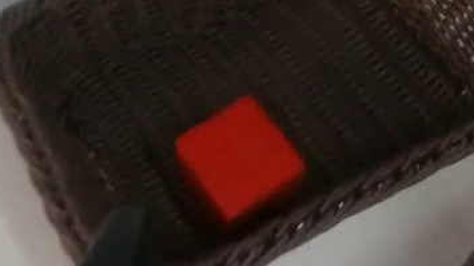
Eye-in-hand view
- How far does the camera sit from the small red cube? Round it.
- ~42 cm.
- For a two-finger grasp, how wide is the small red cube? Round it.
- ~5 cm.
